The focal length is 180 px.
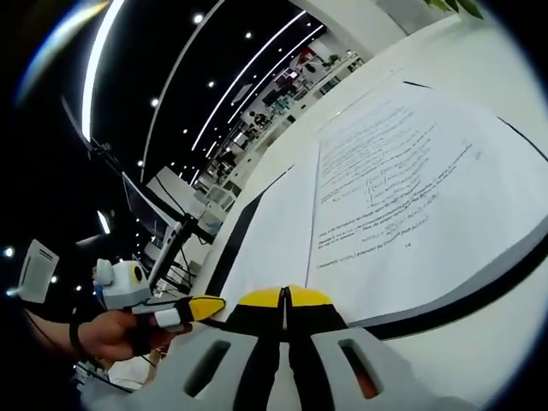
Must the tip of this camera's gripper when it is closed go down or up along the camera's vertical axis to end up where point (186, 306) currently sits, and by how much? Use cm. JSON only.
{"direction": "down", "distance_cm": 6.4}

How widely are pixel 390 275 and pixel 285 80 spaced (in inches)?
211.41

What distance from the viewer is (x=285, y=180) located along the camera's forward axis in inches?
13.56

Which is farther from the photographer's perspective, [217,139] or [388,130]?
[217,139]

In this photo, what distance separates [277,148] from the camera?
2.480ft

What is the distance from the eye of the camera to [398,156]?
121 mm

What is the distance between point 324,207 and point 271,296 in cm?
10.2

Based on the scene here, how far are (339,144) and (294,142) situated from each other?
1.111ft

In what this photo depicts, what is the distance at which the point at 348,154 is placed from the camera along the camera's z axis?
192 millimetres

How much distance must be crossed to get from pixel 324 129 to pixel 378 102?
0.171 m

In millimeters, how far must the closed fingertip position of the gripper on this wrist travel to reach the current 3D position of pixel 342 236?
59

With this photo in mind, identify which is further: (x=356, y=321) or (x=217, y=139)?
(x=217, y=139)

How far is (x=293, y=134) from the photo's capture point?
694 millimetres

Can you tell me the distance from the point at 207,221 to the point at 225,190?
4.364 feet

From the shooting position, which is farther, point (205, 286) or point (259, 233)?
point (205, 286)

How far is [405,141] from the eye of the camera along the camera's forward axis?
121mm

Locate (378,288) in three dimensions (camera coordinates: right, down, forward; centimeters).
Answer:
(5.0, 4.0, 7.6)

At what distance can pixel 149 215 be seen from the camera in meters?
0.490

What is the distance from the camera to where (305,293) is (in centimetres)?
10.1

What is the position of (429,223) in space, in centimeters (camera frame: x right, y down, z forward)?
(7.8, 0.7, 7.1)

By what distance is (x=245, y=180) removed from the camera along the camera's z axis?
2.880 m

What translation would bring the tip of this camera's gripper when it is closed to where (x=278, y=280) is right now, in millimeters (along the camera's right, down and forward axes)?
(-6, 2, 30)

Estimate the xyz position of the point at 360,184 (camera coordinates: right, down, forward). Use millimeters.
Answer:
(69, -22, 143)

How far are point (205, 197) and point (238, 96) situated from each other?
4.052m

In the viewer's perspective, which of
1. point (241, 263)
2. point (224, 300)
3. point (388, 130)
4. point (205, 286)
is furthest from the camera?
point (205, 286)

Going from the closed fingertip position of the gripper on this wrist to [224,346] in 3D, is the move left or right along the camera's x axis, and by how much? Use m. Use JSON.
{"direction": "left", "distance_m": 0.025}

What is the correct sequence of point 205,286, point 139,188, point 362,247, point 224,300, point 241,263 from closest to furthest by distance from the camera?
point 362,247
point 224,300
point 241,263
point 205,286
point 139,188
